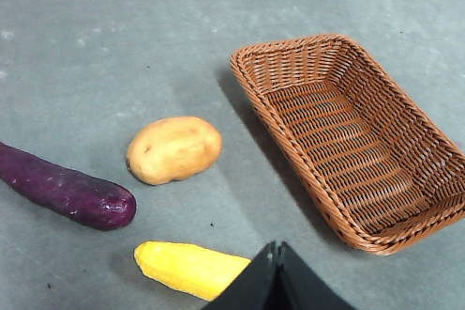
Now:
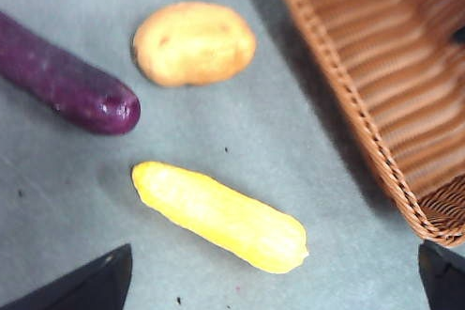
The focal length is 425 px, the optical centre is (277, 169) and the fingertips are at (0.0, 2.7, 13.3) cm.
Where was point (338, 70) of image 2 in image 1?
[292, 141]
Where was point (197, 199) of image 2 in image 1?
[186, 262]
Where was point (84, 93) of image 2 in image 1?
[91, 198]
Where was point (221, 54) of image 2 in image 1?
[193, 149]
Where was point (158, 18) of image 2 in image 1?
[142, 133]
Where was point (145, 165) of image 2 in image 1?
[143, 245]
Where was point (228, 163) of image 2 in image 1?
[214, 235]
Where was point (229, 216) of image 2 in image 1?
[214, 271]
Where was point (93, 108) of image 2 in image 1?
[98, 208]
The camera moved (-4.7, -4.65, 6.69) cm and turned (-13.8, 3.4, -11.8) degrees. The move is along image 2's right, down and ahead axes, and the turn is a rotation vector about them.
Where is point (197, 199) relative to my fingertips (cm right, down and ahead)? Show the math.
Match in image 1: (186, 262)
Lens distortion: small
Without the rotation = (186, 262) rotated by (13.8, -3.4, 11.8) degrees = (155, 136)
Disparity in y = 136 - 199 = -63 px
Pixels from centre = 136 - 169 = -33 px
Depth = (focal length * move down - pixels from centre * move ahead) / disparity = (425 * (-4.65) - (-33) * 6.69) / (-63) = (-1976.25 - (-220.77)) / (-63) = -1755.48 / (-63) = 27.9 cm
Right of the camera = (x - centre x) * depth / focal length = (197 - 277) * 27.9 / 425 = -5.3 cm
Down from the camera = (y - centre y) * depth / focal length = (199 - 169) * 27.9 / 425 = 2.0 cm
From the fingertips = (right, down, depth) - fingertips = (-5.3, 2.0, 27.9) - (0.0, 2.7, 13.3) = (-5.3, -0.7, 14.6) cm
Is that point where the fingertips would close? no
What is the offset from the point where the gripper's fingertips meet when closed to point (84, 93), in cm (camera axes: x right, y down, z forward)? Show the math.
Match in image 1: (91, 198)
Lens distortion: small
Without the rotation = (91, 198) rotated by (13.8, -3.4, 11.8) degrees = (64, 51)
Disparity in y = 51 - 93 = -42 px
Pixels from centre = 51 - 169 = -118 px
Depth = (focal length * move down - pixels from centre * move ahead) / disparity = (425 * (-4.65) - (-118) * 6.69) / (-42) = (-1976.25 - (-789.42)) / (-42) = -1186.83 / (-42) = 28.3 cm
Right of the camera ~ -12.7 cm
Down from the camera ~ -5.0 cm
From the fingertips = (right, down, depth) - fingertips = (-12.7, -5.0, 28.3) - (0.0, 2.7, 13.3) = (-12.7, -7.7, 15.0) cm
Is that point where the fingertips would close? no
